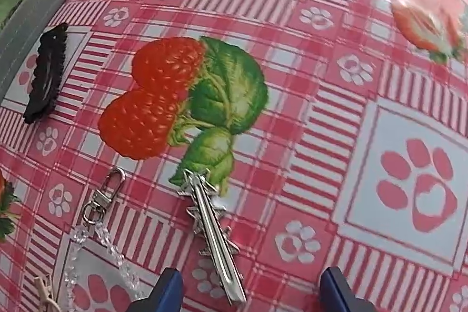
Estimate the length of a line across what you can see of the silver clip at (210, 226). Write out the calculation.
True size ≈ 6.3 cm
Opposite edges: (190, 170), (239, 304)
Size in the image = √((239 - 190)² + (304 - 170)²) = 143 px
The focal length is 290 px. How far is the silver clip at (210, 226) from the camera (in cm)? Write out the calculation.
Depth = focal length × true size / size in the image = 290 × 6.3 / 143 = 12.8 cm
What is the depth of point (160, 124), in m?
0.141
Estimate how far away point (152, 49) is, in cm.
14.9
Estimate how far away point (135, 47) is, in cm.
15.0
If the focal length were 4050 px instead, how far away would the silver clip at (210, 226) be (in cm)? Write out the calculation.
Depth = focal length × true size / size in the image = 4050 × 6.3 / 143 = 178.4 cm
